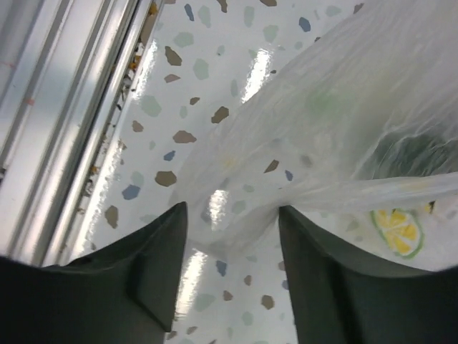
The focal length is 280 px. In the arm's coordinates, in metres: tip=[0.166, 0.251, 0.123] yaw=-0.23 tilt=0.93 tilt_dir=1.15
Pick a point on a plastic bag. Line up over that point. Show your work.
Plastic bag: at (356, 118)
Going straight down, the gripper lands at: (202, 199)
Offset right in the picture: about 0.158 m
Offset up in the picture: about 0.081 m
Picture right, in the arm's axes = (cos(yaw), sin(yaw)) = (cos(-0.23), sin(-0.23)) = (0.974, -0.228)
Picture up, in the arm's axes = (-sin(yaw), cos(yaw)) = (0.228, 0.974)
Move = offset right * picture right + offset up * picture up = 0.158 * (0.974, -0.228) + 0.081 * (0.228, 0.974) = (0.172, 0.043) m
New position = tip + move = (0.166, 0.251) + (0.172, 0.043) = (0.338, 0.294) m
Distance to move = sqrt(0.172^2 + 0.043^2) = 0.177 m
Already lined up (within 0.02 m)? 0.177 >= 0.02, so no
